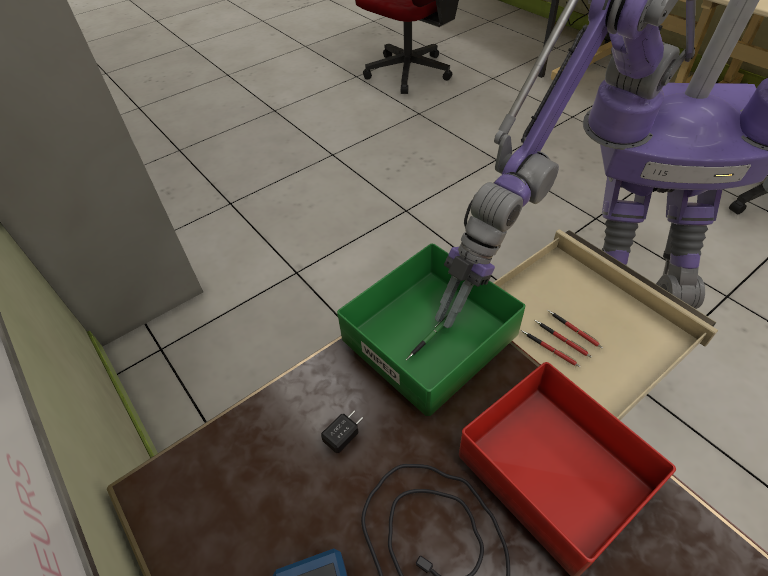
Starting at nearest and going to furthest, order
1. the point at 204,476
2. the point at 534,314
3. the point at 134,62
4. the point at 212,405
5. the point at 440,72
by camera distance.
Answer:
the point at 204,476, the point at 534,314, the point at 212,405, the point at 440,72, the point at 134,62

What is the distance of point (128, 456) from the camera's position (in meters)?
1.248

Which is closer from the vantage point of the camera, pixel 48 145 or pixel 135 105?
pixel 48 145

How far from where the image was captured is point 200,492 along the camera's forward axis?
33.10 inches

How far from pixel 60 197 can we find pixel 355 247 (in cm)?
110.5

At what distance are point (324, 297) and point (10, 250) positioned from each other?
1036mm

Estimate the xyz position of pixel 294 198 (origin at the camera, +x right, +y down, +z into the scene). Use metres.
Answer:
(-0.432, -0.432, 2.502)

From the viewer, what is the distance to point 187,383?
6.040 ft

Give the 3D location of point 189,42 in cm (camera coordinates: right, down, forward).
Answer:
(-139.8, -176.5, 373.0)

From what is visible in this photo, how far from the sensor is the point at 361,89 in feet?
10.404

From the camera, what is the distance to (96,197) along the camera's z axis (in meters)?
1.621

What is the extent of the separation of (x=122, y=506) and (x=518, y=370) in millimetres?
710

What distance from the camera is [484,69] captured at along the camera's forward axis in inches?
128.72

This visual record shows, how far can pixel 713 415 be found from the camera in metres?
1.674

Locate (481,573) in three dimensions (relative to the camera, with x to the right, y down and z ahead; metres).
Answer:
(0.140, 0.410, 0.746)

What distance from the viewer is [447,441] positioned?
880 mm

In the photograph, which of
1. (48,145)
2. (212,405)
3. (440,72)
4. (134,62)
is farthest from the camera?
(134,62)

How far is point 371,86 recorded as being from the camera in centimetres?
319.0

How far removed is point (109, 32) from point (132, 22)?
208 millimetres

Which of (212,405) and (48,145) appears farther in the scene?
(212,405)

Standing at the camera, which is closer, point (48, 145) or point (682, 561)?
point (682, 561)

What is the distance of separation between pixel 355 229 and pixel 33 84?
1.289 metres

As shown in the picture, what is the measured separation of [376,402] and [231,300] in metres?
1.311
